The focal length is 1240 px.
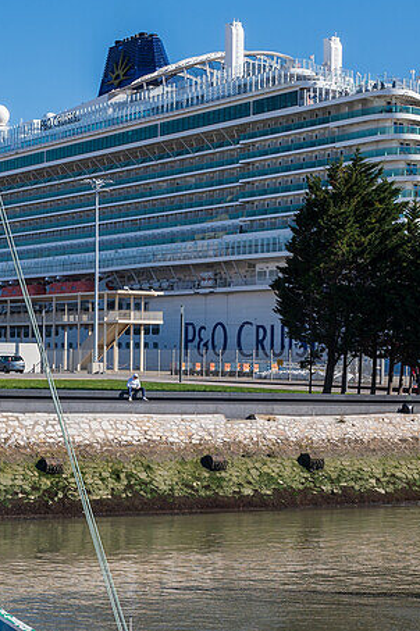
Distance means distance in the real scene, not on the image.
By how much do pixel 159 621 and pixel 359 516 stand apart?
1830 centimetres

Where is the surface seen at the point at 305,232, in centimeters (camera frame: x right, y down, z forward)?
(428, -372, 5724)

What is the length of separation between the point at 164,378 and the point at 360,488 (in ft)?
101

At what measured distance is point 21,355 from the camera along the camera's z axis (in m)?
76.8

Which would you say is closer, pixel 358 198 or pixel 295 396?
pixel 295 396

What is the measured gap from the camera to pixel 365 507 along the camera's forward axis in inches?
1585

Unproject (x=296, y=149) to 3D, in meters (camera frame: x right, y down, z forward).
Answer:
(5.36, -10.31, 79.04)

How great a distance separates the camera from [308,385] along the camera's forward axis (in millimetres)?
65803

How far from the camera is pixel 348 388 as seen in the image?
2563 inches

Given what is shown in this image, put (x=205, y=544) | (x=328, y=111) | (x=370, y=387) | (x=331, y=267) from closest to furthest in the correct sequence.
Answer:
(x=205, y=544) < (x=331, y=267) < (x=370, y=387) < (x=328, y=111)

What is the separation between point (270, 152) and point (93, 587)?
5963 cm

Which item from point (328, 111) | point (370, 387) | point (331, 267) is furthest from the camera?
point (328, 111)

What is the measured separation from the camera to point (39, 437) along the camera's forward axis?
37300mm

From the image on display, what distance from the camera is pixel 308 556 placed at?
1137 inches

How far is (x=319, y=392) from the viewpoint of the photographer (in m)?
59.3

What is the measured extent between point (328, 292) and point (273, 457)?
54.6ft

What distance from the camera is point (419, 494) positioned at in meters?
42.5

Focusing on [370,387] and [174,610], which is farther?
[370,387]

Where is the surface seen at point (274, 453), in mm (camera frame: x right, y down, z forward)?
(2120, 4558, 40782)

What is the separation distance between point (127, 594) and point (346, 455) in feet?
65.7

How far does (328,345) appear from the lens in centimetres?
5640

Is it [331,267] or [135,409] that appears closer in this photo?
[135,409]

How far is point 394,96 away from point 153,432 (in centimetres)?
4008
